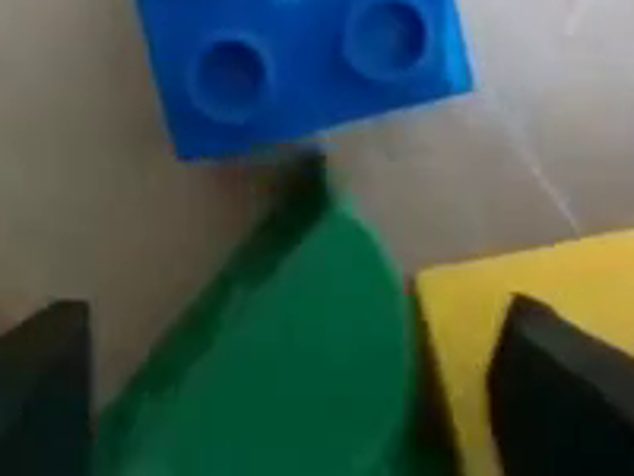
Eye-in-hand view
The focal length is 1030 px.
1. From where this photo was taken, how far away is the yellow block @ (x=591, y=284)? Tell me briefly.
Roughly 11 centimetres from the viewpoint.
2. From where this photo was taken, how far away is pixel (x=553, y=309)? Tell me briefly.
Roughly 11 centimetres from the viewpoint.
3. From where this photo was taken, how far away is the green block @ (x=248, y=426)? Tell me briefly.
Roughly 9 centimetres from the viewpoint.
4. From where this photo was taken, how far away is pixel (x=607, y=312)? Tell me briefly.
Roughly 11 centimetres from the viewpoint.
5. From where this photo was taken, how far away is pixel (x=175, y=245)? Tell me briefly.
Roughly 13 centimetres from the viewpoint.
